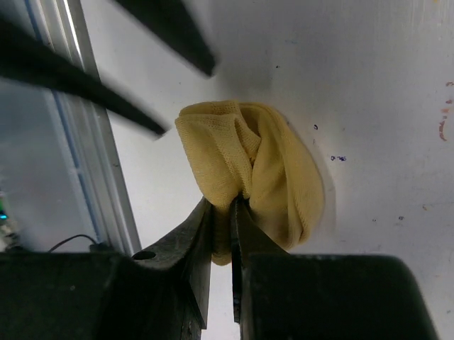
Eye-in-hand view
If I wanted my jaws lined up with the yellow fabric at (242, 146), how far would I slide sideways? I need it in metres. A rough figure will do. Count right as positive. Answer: +0.01
